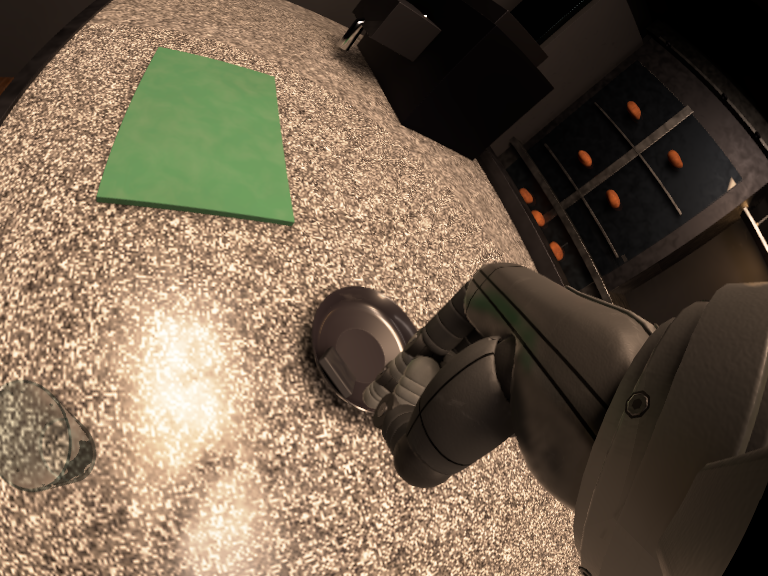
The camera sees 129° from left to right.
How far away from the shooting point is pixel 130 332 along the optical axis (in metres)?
0.274

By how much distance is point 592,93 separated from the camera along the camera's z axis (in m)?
1.828

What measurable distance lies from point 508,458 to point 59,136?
2.848ft

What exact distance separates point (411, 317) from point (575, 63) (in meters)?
2.314

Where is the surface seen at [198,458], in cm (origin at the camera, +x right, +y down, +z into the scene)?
(-17.5, 16.1, 26.1)

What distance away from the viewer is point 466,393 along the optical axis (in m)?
0.073

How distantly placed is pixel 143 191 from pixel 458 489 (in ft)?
1.904

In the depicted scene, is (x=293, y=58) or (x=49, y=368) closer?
(x=49, y=368)

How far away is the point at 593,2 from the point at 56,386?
2.626 metres

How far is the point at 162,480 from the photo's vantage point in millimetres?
228

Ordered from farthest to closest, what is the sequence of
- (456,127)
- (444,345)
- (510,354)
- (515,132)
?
1. (515,132)
2. (456,127)
3. (444,345)
4. (510,354)

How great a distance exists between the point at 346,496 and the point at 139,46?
0.872 m

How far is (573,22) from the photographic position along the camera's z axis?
1.390 metres

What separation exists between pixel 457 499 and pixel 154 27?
111.3 cm

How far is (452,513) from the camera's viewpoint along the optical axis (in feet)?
1.288

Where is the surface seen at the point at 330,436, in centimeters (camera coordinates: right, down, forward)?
(-6.1, 16.8, 35.8)

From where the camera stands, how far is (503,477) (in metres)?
0.483

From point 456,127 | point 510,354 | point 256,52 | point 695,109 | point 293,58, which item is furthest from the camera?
point 695,109

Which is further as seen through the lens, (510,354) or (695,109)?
(695,109)

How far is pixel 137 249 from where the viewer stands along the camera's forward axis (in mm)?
315

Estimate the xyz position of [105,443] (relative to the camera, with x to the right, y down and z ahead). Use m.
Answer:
(-0.250, 0.139, 0.210)

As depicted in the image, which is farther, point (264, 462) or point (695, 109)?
point (695, 109)

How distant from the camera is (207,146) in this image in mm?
433
